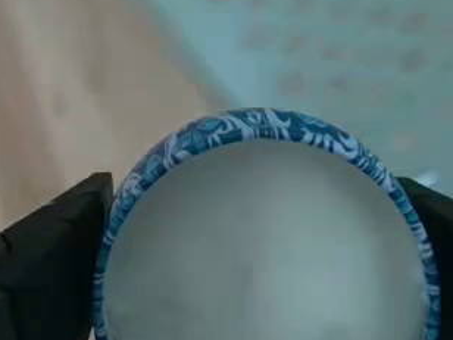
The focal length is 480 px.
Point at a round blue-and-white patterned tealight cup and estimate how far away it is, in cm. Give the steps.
Location: (261, 246)
Edges: (102, 242), (428, 242)
Span in the image = 428 - 102 = 326 px
Actual span ~ 5.4 cm
Distance = focal length * actual span / span in the image = 480 * 5.4 / 326 = 8.0 cm
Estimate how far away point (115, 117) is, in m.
0.281
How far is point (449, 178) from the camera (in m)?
0.134
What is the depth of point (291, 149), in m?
0.078
